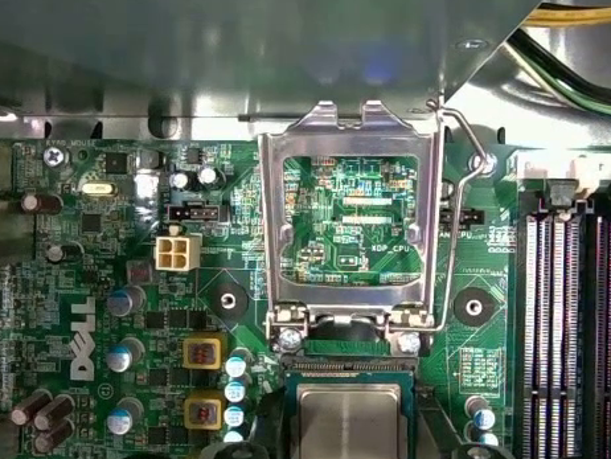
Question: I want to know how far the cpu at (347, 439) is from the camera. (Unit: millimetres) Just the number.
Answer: 154

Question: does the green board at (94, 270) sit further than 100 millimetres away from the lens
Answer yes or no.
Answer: Yes

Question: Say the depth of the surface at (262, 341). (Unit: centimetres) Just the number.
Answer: 16.3

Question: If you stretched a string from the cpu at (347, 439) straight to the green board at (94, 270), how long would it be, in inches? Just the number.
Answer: 3.7

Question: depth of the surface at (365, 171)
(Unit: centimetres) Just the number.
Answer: 15.9

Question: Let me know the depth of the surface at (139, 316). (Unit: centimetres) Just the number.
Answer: 16.6

